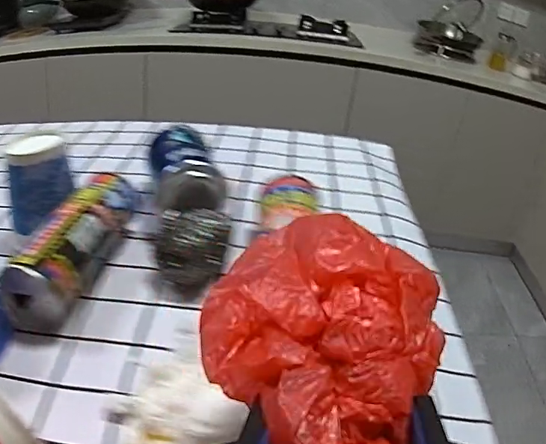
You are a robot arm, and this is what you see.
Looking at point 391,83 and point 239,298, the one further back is point 391,83.
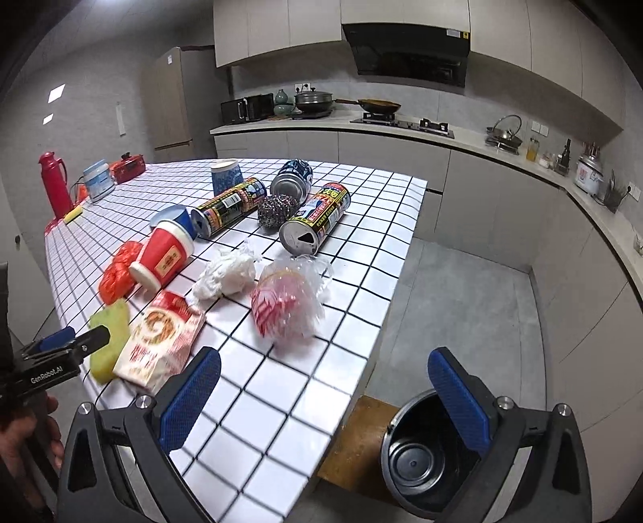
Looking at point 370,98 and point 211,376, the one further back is point 370,98.
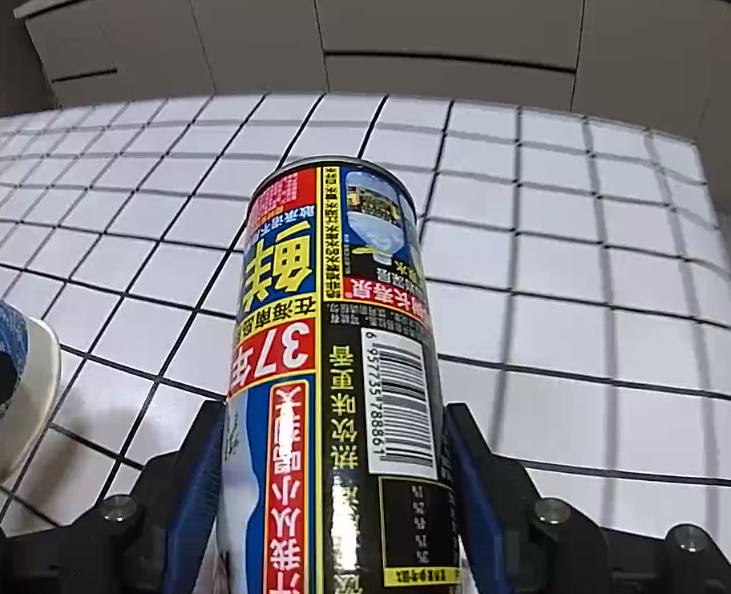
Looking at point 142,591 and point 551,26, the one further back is point 551,26.
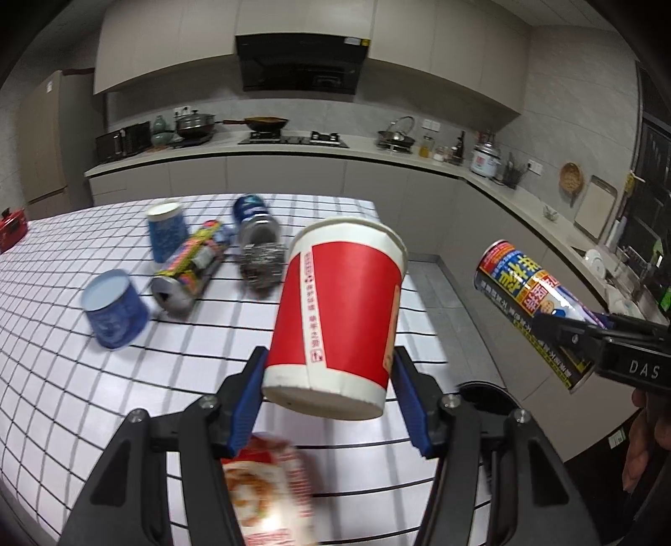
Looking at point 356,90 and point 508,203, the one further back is point 356,90.
